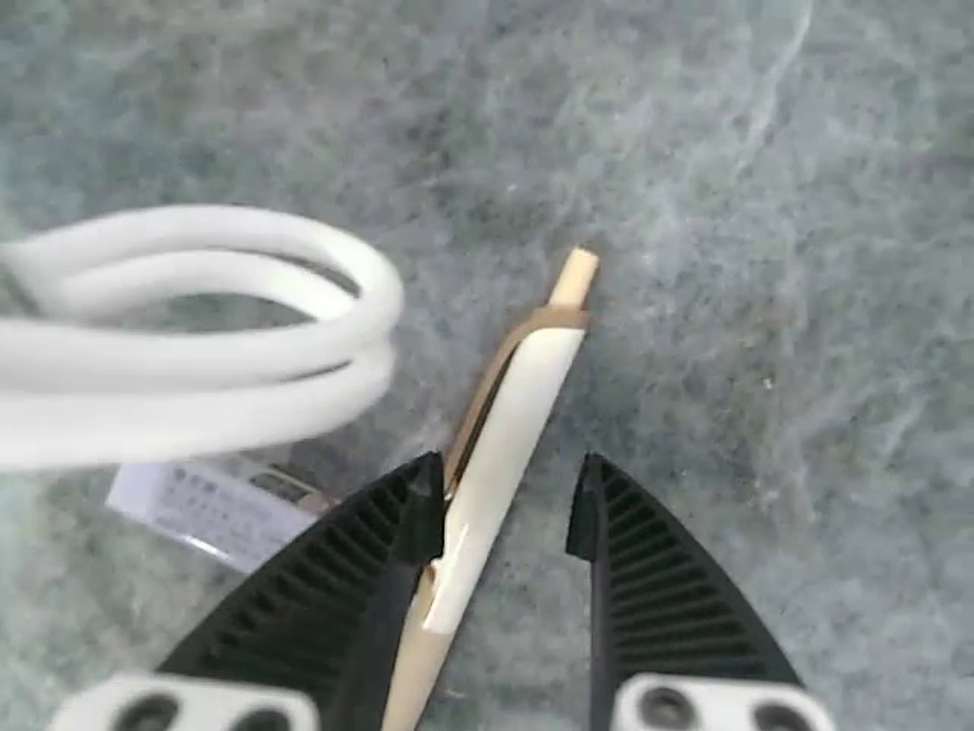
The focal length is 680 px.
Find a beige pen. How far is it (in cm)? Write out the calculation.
Location: (519, 389)
Opposite edges: (446, 474), (511, 501)
Apparent span = √((511 - 446)² + (501 - 474)²) = 70 px
Real span ≈ 1.4 cm
Distance = focal length · real span / apparent span = 680 · 1.4 / 70 = 13.6 cm
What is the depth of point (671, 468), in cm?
13.3
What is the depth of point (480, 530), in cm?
13.1
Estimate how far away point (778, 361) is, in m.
0.13
